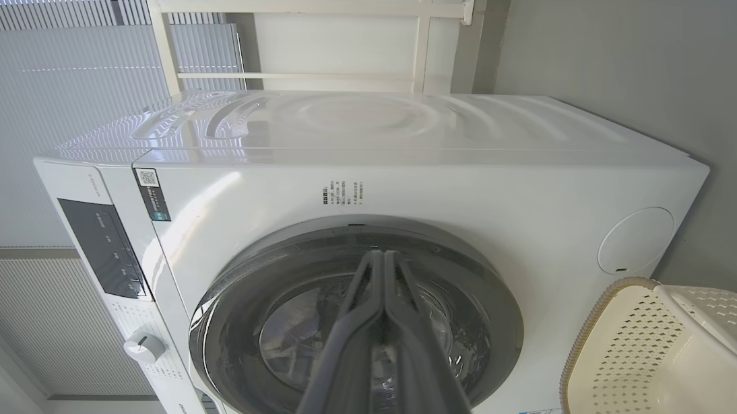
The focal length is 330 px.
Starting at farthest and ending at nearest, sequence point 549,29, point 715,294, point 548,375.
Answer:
point 549,29 > point 548,375 > point 715,294

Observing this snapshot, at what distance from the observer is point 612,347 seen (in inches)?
17.15

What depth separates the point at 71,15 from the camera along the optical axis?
94.7 centimetres

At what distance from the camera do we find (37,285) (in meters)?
1.36

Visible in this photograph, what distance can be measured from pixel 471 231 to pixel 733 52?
361 millimetres

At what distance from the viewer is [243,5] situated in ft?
3.01

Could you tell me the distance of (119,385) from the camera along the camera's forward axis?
1696mm

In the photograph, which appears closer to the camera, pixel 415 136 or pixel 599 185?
pixel 599 185

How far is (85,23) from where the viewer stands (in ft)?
3.15

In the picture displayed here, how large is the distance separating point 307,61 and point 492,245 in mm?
903

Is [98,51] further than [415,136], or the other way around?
[98,51]

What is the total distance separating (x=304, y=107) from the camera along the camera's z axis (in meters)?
0.56

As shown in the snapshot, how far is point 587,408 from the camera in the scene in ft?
1.50

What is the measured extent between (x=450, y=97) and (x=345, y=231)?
44.3 cm

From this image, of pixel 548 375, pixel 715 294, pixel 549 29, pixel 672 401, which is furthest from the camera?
pixel 549 29

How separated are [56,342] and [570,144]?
7.184 feet

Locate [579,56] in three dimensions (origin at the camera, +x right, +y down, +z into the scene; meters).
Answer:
(0.400, -0.285, 0.609)

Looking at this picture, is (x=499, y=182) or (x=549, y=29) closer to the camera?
(x=499, y=182)

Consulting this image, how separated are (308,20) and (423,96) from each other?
1.851ft

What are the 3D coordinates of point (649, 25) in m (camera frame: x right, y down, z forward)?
(0.411, -0.266, 0.458)

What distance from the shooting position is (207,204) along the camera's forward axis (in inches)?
14.50

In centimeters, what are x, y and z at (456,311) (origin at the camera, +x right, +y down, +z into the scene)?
(11.2, 13.2, 41.5)

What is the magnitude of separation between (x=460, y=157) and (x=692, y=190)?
0.29 metres
